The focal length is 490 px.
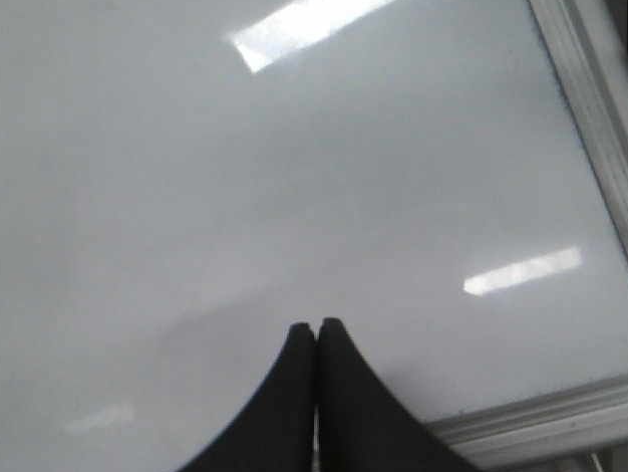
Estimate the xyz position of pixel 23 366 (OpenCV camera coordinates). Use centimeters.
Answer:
(-12.1, 5.4, 20.9)

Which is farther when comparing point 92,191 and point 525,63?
point 92,191

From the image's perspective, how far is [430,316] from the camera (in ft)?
0.562

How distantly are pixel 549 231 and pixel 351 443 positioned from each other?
122mm

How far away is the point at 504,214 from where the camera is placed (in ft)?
0.543

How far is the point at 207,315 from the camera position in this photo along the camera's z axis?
191mm

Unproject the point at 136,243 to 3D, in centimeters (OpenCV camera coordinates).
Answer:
(-7.1, 0.3, 19.7)

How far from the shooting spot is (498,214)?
166 millimetres

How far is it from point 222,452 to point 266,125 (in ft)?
0.446

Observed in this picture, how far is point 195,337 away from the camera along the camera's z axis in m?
0.192

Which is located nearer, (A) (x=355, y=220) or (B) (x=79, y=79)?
(A) (x=355, y=220)

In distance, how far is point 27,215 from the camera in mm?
206

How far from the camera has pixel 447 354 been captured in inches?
6.68

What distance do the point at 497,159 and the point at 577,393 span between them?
3.10 inches

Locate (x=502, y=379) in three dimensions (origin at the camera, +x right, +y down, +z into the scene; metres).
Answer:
(0.062, 0.047, 0.164)

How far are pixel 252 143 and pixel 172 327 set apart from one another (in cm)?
7.8

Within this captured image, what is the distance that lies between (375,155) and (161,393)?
0.406 ft

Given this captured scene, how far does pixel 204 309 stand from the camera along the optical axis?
19.1 centimetres

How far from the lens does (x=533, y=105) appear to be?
0.163m

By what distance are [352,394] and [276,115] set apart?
124mm
